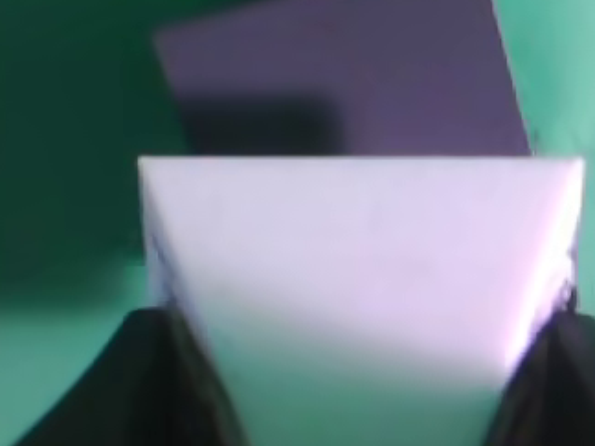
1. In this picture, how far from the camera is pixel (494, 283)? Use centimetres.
About 10.9 cm.
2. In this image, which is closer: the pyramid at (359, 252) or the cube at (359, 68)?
Looks like the pyramid.
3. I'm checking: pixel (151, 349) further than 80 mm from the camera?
yes
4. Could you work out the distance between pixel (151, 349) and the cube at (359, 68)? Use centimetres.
About 6.4 cm.
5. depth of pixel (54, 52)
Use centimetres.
About 20.7 cm from the camera.
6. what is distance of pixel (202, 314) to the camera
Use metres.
0.109 m.
